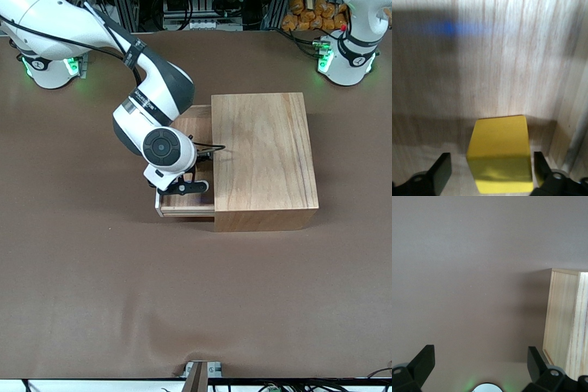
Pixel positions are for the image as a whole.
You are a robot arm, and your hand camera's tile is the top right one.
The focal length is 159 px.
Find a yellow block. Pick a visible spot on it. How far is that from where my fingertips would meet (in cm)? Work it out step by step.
Where the fingertips would meet: pixel (492, 156), depth: about 16.4 cm
Yellow block: pixel (499, 152), depth: about 12.6 cm
Ahead = object depth - fingertip depth = 12.6 - 16.4 = -3.8 cm
Right of the fingertips: about 0.8 cm
Down from the fingertips: about -1.7 cm
Total distance = sqrt(ahead^2 + right^2 + down^2) = sqrt((-3.8)^2 + 0.8^2 + (-1.7)^2) = 4.2 cm
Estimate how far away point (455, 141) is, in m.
0.186
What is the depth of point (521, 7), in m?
0.121
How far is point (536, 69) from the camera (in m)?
0.142
